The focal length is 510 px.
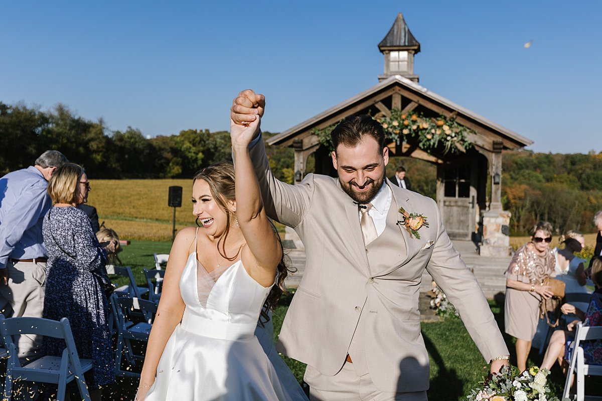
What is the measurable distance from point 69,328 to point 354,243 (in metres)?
2.48

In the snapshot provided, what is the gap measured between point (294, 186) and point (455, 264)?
0.94m

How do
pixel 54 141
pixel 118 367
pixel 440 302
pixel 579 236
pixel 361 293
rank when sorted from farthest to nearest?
pixel 54 141
pixel 440 302
pixel 579 236
pixel 118 367
pixel 361 293

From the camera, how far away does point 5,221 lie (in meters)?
4.89

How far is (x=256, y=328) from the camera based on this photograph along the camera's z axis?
2.84m

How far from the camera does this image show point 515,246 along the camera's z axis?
22.0 metres

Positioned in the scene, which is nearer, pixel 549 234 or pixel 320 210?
pixel 320 210

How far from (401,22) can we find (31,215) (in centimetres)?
1801

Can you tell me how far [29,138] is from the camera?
57250mm

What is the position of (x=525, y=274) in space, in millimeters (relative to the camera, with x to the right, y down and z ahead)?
(2695, 886, 6125)

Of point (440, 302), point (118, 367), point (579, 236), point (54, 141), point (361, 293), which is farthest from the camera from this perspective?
point (54, 141)

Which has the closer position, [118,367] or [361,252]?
[361,252]

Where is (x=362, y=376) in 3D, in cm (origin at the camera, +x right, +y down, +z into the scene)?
(29, 84, 245)

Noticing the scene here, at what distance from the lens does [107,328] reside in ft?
15.1

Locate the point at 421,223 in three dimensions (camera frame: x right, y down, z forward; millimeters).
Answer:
(597, 115, 2529)

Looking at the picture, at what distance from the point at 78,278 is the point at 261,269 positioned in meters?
2.70

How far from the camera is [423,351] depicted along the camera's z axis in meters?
2.55

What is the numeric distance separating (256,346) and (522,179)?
4571cm

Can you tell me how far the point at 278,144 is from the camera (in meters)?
14.1

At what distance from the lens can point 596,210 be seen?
121 feet

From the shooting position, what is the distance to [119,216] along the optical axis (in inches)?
1495

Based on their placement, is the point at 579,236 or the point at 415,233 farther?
the point at 579,236

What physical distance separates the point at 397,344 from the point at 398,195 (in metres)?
0.76
